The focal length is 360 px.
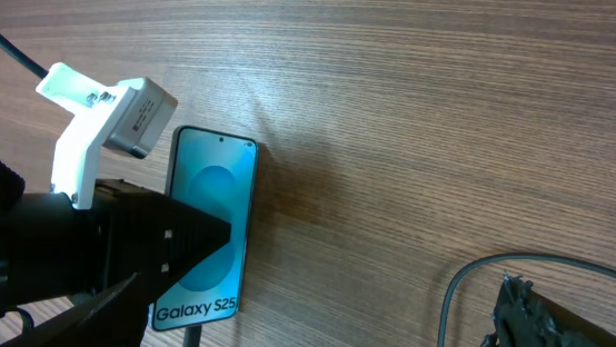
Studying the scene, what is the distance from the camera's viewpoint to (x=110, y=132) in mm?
191

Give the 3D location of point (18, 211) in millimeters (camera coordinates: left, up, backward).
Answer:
(134, -18, -172)

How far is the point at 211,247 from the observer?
0.25m

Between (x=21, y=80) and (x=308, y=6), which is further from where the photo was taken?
(x=21, y=80)

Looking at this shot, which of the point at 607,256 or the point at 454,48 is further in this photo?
the point at 454,48

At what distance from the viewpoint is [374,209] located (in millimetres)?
258

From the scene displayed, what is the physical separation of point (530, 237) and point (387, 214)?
3.54 inches

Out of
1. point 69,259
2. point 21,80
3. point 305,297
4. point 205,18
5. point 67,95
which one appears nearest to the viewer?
point 69,259

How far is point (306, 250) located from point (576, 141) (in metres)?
0.19

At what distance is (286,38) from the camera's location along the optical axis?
0.30 metres

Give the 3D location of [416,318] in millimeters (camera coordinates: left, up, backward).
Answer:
(-73, -97, -241)

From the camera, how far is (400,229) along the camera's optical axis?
0.25m

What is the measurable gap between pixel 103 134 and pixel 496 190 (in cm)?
23.1

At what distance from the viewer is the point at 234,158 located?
276mm

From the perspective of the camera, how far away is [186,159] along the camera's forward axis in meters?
0.25

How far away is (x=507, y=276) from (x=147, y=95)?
0.24 metres

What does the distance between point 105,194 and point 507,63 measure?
254 mm

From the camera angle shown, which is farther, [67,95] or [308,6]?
[308,6]

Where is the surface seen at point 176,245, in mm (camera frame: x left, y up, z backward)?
(80, -43, -223)

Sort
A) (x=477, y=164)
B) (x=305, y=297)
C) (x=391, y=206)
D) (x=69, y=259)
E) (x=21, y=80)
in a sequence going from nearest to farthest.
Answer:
(x=69, y=259), (x=477, y=164), (x=391, y=206), (x=305, y=297), (x=21, y=80)

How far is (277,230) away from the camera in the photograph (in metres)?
0.29

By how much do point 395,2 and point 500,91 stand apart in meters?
0.10

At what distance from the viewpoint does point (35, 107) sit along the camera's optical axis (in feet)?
1.41
